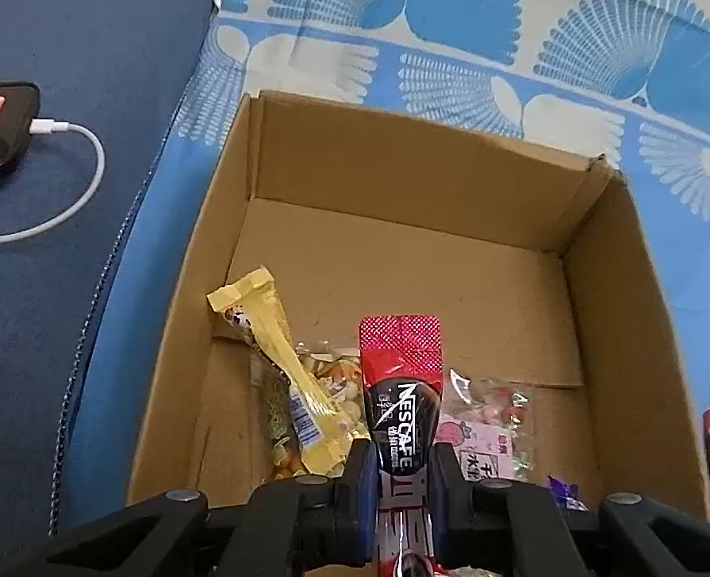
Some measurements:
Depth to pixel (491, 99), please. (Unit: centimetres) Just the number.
59.3
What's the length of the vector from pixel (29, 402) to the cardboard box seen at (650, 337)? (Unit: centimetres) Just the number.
36.6
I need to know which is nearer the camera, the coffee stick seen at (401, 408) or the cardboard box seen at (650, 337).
coffee stick
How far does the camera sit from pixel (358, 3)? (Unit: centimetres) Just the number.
55.9
